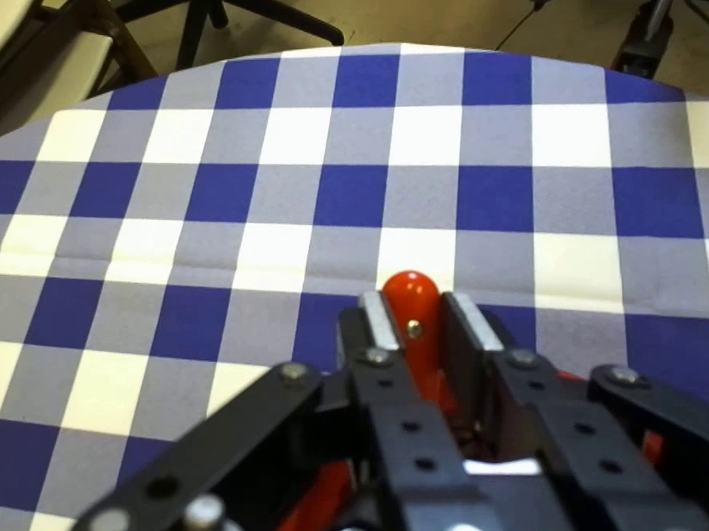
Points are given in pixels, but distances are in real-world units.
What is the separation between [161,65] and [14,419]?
1354mm

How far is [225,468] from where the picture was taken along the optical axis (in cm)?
9.0

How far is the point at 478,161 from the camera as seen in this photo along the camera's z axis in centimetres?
34.8

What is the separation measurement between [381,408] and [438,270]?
22.2 cm

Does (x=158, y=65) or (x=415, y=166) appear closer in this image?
(x=415, y=166)

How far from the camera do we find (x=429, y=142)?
0.359 m

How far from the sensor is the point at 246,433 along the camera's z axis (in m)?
0.099

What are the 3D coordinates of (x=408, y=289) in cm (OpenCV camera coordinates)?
(1.5, 0.7, 16.7)

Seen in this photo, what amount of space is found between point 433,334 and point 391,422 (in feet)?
0.222

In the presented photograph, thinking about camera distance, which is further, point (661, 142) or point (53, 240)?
point (53, 240)

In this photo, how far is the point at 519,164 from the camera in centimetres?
34.4

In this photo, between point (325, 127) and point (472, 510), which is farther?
point (325, 127)

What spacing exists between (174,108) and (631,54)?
11.66 inches

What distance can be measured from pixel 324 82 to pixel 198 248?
142 millimetres

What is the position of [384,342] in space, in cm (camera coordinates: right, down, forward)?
(0.7, 1.8, 14.0)

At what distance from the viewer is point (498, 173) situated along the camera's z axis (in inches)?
13.50

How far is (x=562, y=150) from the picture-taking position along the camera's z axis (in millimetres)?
344

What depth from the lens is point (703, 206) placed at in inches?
12.59

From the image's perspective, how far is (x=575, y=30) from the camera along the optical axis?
1348 millimetres

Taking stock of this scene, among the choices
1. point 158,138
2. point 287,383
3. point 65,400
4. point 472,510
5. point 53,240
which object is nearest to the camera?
point 472,510

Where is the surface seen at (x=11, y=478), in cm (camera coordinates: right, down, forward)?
(-18.6, 11.6, 30.1)

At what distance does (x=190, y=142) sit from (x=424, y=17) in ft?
4.028

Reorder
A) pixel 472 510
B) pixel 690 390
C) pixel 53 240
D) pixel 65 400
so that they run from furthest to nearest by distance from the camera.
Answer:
pixel 53 240, pixel 65 400, pixel 690 390, pixel 472 510
